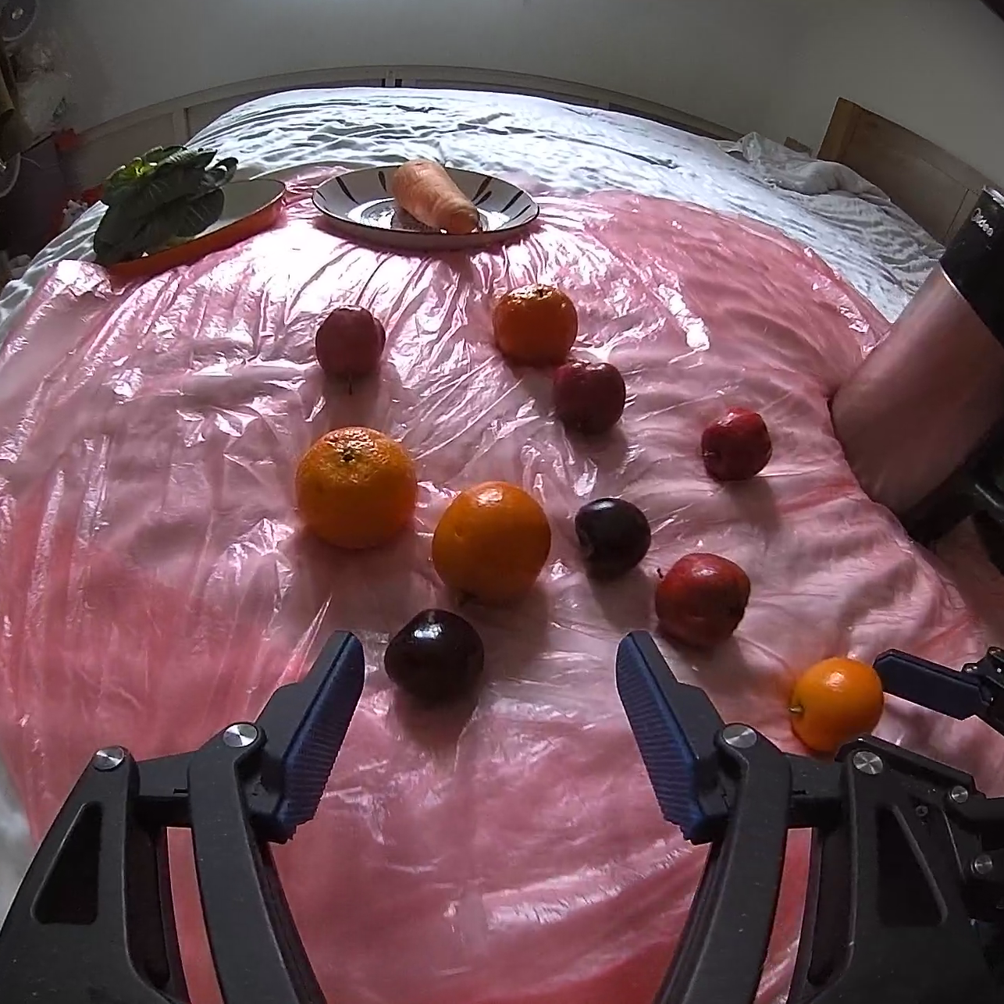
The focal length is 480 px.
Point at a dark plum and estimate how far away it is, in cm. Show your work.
Position in the image: (434, 652)
Edges: (405, 690), (471, 624)
Apparent span = √((471 - 405)² + (690 - 624)²) = 93 px
Actual span ≈ 2.7 cm
Depth = focal length · actual span / apparent span = 480 · 2.7 / 93 = 13.9 cm
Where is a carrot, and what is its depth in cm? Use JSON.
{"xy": [434, 196], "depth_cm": 27.9}
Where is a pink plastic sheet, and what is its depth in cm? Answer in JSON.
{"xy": [171, 474], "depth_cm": 15.9}
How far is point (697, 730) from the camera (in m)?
0.073
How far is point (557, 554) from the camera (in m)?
0.175
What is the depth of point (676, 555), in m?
0.175
